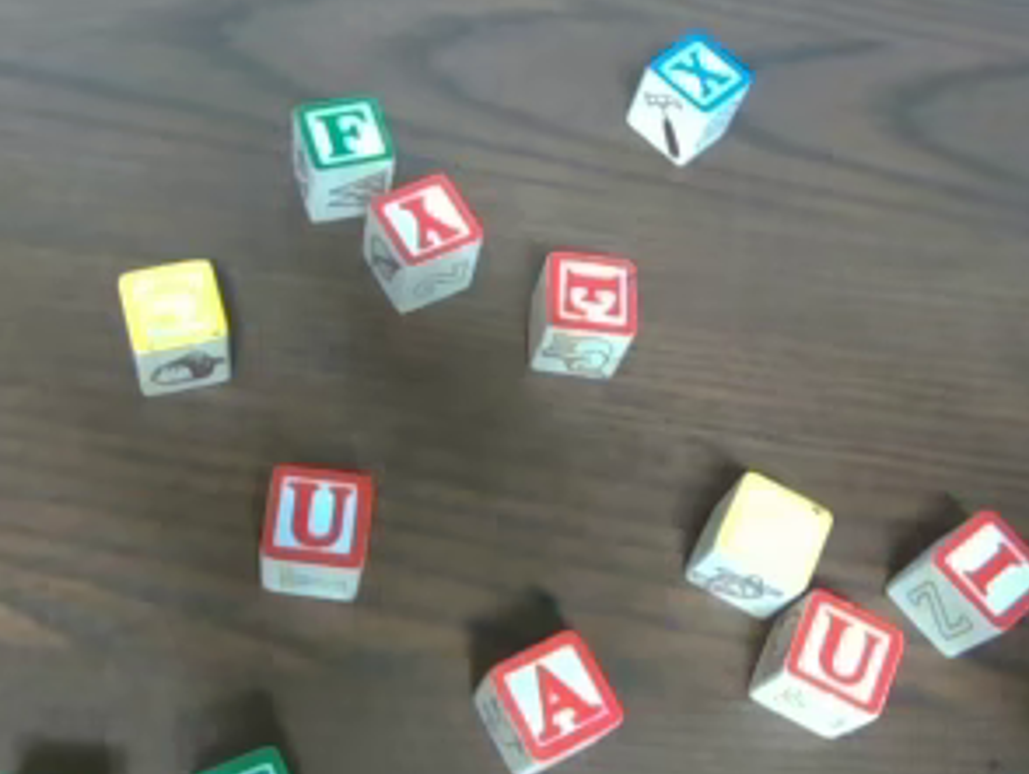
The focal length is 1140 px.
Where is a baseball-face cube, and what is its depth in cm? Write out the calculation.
Position in the image: (421, 239)
Opposite edges: (370, 263), (478, 221)
Size in pixels = sqrt((478 - 370)^2 + (263 - 221)^2) = 116 px
True size ≈ 3.9 cm
Depth = focal length * true size / size in pixels = 1140 * 3.9 / 116 = 38.3 cm
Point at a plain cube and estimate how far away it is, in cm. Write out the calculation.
Position in the image: (754, 558)
Opposite edges: (731, 605), (788, 492)
Size in pixels = sqrt((788 - 731)^2 + (605 - 492)^2) = 127 px
True size ≈ 4.0 cm
Depth = focal length * true size / size in pixels = 1140 * 4.0 / 127 = 35.9 cm
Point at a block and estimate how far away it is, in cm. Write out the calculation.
Position in the image: (544, 695)
Opposite edges: (488, 733), (604, 675)
Size in pixels = sqrt((604 - 488)^2 + (733 - 675)^2) = 130 px
True size ≈ 3.7 cm
Depth = focal length * true size / size in pixels = 1140 * 3.7 / 130 = 32.4 cm
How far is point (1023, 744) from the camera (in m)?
0.36
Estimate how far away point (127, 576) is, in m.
0.35
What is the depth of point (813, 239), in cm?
43.5
